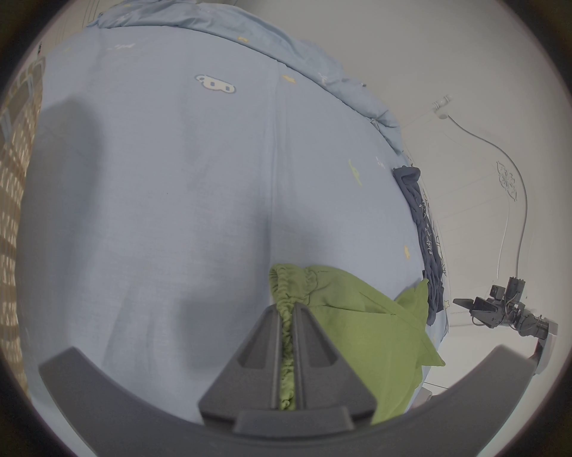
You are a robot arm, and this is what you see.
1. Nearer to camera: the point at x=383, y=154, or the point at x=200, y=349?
The point at x=200, y=349.
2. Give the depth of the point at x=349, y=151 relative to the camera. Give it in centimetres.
25.6 centimeters.
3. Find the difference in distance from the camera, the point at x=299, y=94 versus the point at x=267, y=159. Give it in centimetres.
9.5 centimeters.
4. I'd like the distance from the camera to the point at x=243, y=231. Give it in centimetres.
10.6 centimeters.
